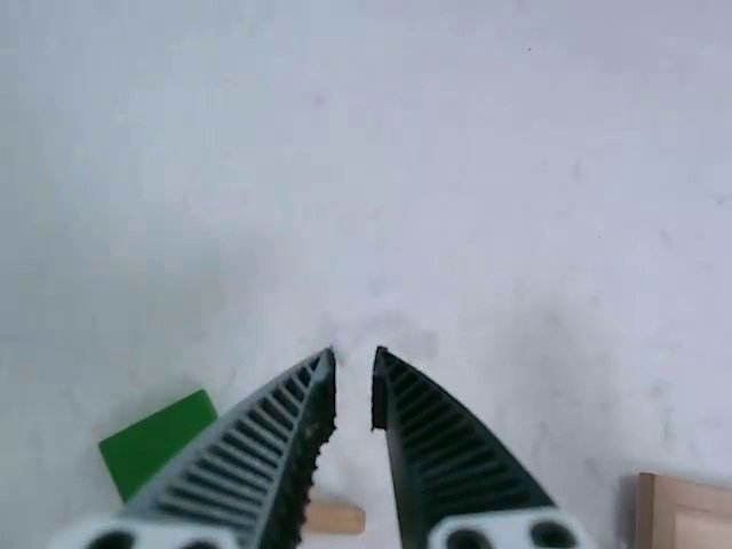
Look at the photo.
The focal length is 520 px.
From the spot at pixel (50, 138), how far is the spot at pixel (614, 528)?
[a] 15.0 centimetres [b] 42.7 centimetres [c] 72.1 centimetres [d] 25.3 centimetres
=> d
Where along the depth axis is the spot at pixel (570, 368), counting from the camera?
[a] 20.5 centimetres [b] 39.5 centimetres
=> a
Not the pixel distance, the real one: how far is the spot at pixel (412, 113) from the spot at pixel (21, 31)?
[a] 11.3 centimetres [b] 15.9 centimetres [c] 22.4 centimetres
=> b
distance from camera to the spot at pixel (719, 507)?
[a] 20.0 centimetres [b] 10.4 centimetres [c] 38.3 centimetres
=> a
